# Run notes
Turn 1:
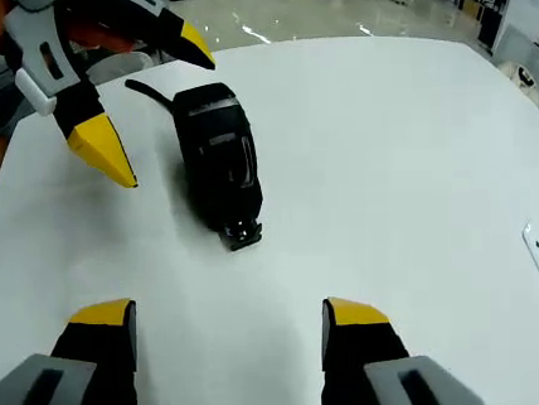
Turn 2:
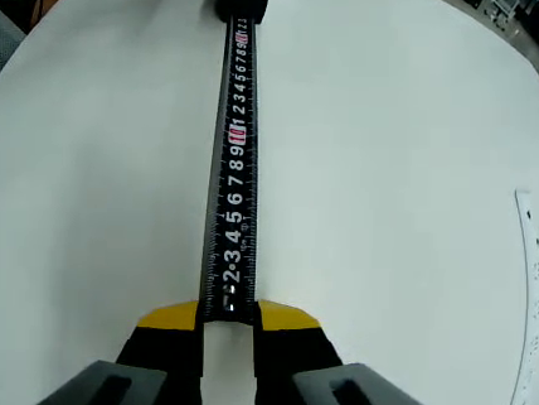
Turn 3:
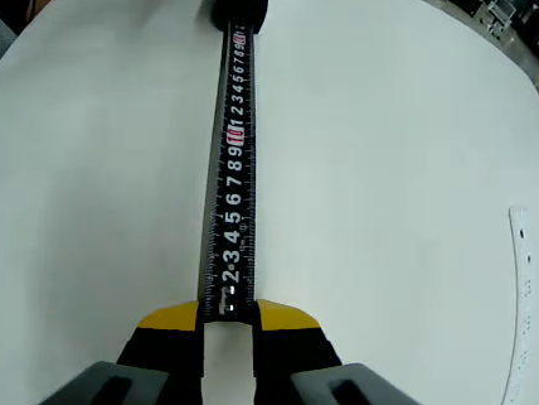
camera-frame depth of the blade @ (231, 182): 0.139 m
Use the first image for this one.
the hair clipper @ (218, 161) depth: 0.153 m
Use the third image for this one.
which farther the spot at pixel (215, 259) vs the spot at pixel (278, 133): the spot at pixel (278, 133)
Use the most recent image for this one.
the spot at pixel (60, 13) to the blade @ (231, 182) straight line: 0.312 m
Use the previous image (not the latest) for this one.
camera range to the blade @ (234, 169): 0.144 m
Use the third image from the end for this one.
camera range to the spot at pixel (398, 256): 0.195 m
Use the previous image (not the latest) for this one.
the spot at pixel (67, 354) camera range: 0.102 m
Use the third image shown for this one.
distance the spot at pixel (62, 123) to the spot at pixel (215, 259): 0.147 m
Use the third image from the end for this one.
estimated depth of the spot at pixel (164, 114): 0.271 m
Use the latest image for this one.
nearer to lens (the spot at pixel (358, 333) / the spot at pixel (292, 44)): the spot at pixel (358, 333)
